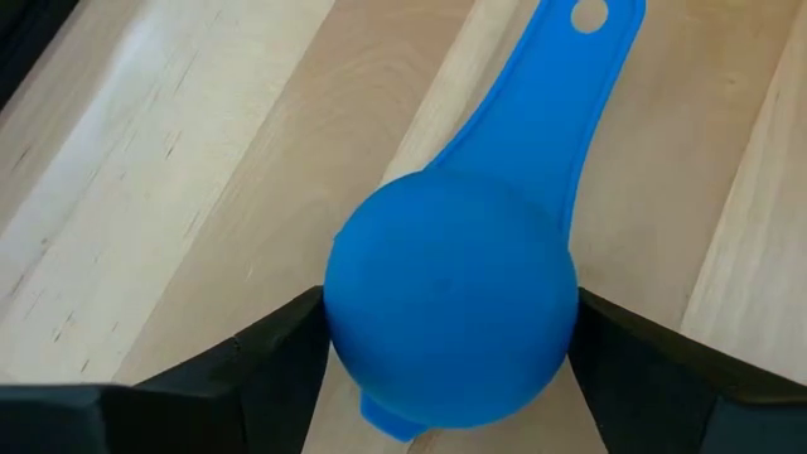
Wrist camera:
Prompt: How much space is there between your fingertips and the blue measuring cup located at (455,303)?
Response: It measures 2.3 centimetres.

